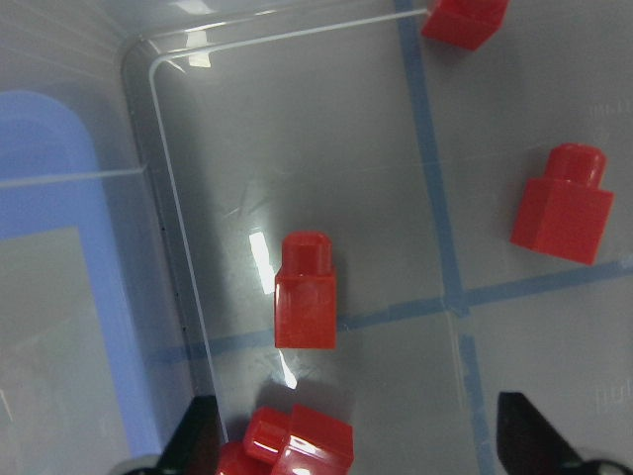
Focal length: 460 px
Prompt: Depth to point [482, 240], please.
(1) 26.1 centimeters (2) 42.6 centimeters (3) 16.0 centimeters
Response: 1

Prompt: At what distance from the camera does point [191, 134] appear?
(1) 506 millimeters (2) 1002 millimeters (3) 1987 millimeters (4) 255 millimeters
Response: 4

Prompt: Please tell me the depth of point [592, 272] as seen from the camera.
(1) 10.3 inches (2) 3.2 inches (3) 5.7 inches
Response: 1

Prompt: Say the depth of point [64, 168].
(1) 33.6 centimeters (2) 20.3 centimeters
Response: 2

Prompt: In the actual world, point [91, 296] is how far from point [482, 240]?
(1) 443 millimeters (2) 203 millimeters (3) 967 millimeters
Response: 2

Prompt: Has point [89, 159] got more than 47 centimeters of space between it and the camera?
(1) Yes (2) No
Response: 2

